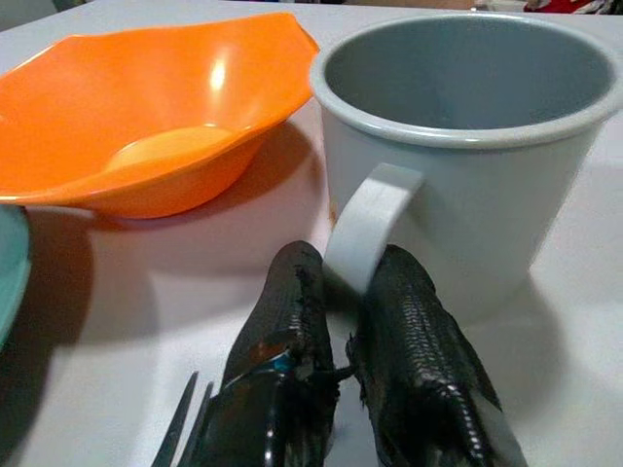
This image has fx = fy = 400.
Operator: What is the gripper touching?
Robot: The handle of a mug.
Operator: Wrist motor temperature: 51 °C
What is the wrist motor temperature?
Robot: 51 °C
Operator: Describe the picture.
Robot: Two black gripper fingers are at the handle of a pale grey mug on a white surface, with an orange bowl beside it and part of a teal object at the left edge.
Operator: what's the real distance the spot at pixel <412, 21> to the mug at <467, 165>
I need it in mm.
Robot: 79 millimetres
